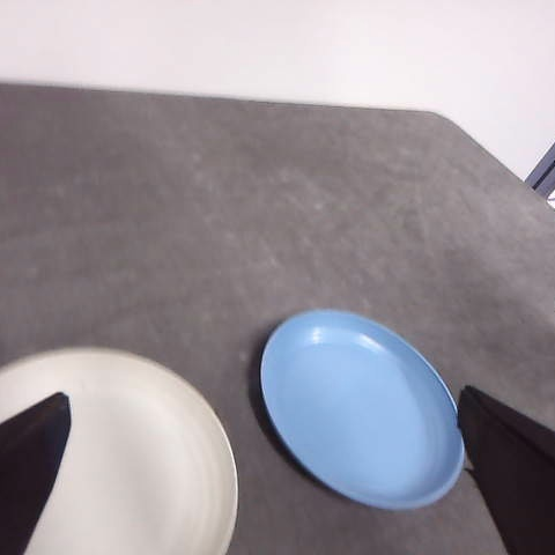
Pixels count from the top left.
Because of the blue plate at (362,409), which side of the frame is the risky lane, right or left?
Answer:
Right.
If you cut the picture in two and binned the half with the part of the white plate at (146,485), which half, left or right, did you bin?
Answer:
Left.
